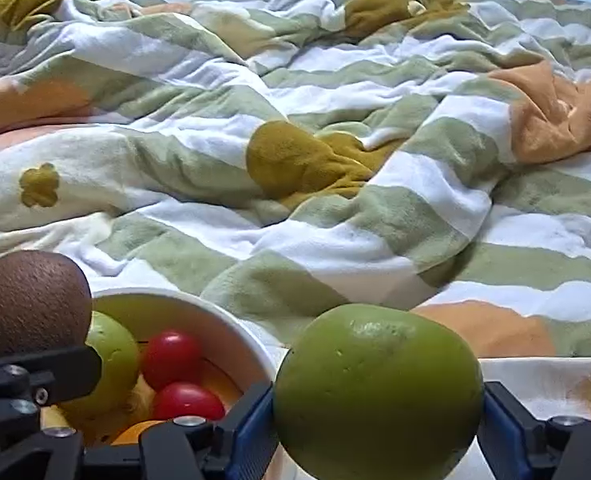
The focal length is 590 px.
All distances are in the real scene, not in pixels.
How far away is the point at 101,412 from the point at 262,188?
432 mm

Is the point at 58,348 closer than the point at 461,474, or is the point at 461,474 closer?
the point at 58,348

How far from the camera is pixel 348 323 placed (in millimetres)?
123

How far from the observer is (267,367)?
269 mm

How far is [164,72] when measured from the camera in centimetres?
88.0

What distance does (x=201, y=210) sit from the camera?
2.308 feet

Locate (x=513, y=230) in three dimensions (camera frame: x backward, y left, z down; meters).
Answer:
(-0.616, -0.235, -0.011)

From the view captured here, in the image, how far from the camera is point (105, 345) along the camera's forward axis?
0.922 ft

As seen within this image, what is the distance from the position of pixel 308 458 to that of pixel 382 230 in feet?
1.400

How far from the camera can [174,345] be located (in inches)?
11.53

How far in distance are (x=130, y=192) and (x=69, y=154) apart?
11.4cm

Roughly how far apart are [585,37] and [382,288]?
655 millimetres

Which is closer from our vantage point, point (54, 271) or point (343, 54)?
point (54, 271)

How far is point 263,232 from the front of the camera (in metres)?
0.657

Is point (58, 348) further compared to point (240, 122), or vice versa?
point (240, 122)

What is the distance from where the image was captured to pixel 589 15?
0.927 metres

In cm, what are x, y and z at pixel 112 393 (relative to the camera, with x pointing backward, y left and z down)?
(-28.1, 9.3, 7.5)

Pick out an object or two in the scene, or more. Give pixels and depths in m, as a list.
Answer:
- bowl (222, 328): 0.296 m
- green fruit (378, 402): 0.112 m
- striped quilt (366, 145): 0.735 m
